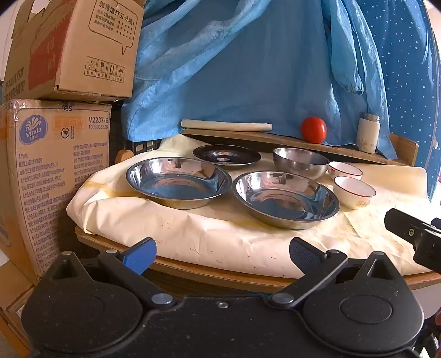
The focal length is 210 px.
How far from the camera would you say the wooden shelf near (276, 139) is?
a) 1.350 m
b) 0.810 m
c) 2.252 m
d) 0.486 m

d) 0.486 m

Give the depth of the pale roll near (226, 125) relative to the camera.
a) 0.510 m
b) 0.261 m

a) 0.510 m

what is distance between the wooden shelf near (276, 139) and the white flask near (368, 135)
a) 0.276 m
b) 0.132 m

a) 0.276 m

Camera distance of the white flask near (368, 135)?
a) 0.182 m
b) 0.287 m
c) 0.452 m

c) 0.452 m

